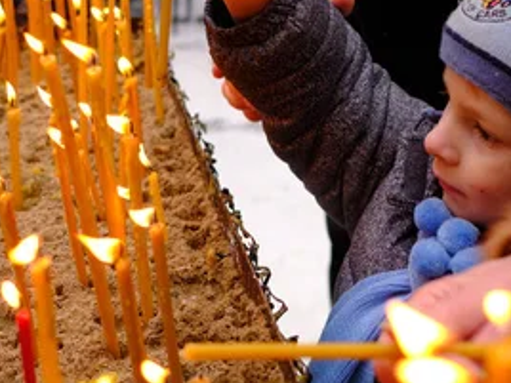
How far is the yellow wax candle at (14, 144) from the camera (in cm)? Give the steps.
Endpoints: (12, 83), (16, 207)
True size ≈ 12.5 cm
Apparent size = sqrt((16 - 12)^2 + (207 - 83)^2) = 124 px
Focal length ≈ 960 px
Distance from the camera = focal length * true size / apparent size = 960 * 12.5 / 124 = 96.8 cm
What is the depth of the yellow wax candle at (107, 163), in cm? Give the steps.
Endpoints: (91, 64), (117, 237)
True size ≈ 14.5 cm
Apparent size = sqrt((117 - 91)^2 + (237 - 64)^2) = 175 px
Distance from the camera = focal length * true size / apparent size = 960 * 14.5 / 175 = 79.5 cm
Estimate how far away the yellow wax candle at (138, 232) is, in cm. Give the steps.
Endpoints: (130, 133), (147, 321)
True size ≈ 14.9 cm
Apparent size = sqrt((147 - 130)^2 + (321 - 133)^2) = 189 px
Distance from the camera = focal length * true size / apparent size = 960 * 14.9 / 189 = 75.7 cm
